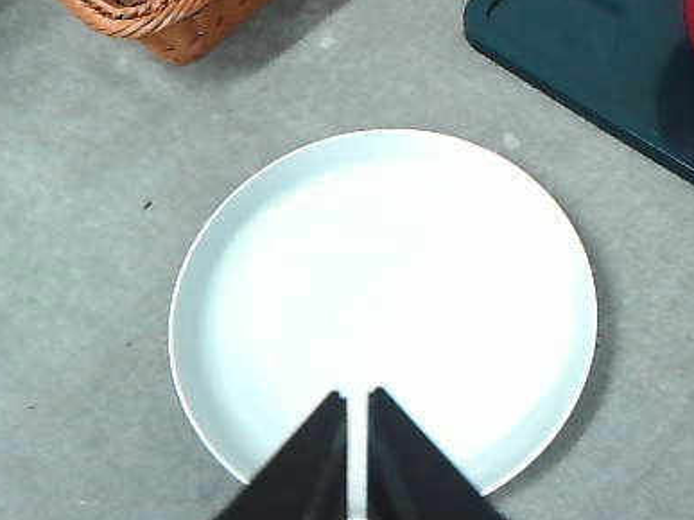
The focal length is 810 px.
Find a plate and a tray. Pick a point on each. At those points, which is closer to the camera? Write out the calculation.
Plate: pixel (384, 307), depth ≈ 36.6 cm
Tray: pixel (608, 8), depth ≈ 43.7 cm
Depths: 36.6 < 43.7
Answer: plate
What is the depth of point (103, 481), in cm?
34.9
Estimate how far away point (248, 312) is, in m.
0.37
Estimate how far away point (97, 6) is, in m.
0.41
